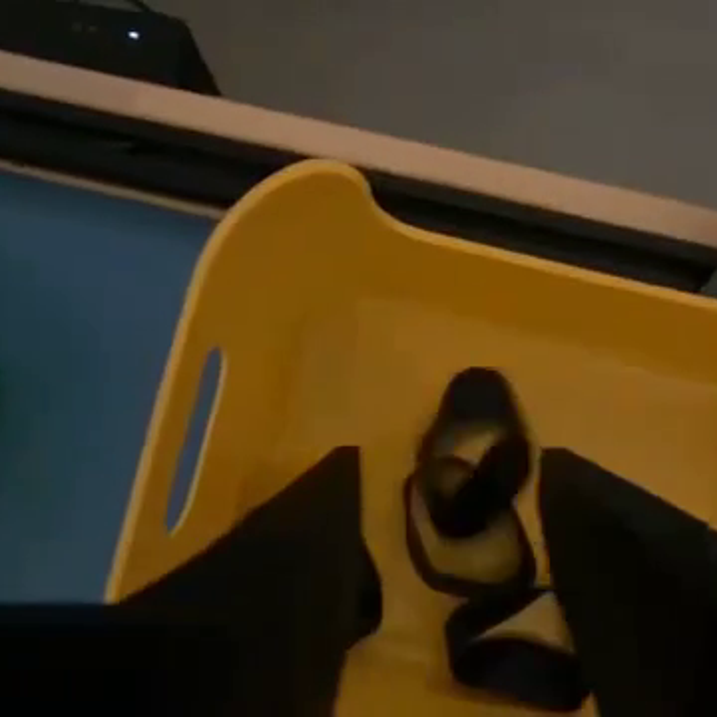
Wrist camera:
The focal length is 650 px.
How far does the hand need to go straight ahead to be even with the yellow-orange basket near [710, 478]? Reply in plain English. The remaining forward travel before the fingers are even with the yellow-orange basket near [710, 478] is 9.0cm.
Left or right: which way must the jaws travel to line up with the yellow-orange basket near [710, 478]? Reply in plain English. Horizontally, the yellow-orange basket near [710, 478] is offset from the gripper to the right.
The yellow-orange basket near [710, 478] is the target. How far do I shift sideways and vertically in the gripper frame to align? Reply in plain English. The alignment correction needed for the yellow-orange basket near [710, 478] in the end effector's frame is 9.3cm to the right and 5.5cm down.
